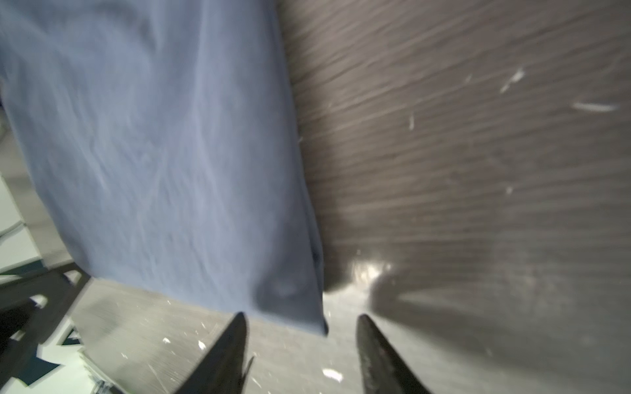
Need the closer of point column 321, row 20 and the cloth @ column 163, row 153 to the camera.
Point column 321, row 20

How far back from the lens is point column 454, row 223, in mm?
Approx. 76 mm

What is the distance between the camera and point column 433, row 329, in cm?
Approx. 8.9 cm

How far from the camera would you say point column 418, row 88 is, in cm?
Approx. 7.0 cm

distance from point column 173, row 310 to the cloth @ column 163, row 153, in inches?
Approx. 6.3 in

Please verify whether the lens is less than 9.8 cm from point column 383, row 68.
Yes

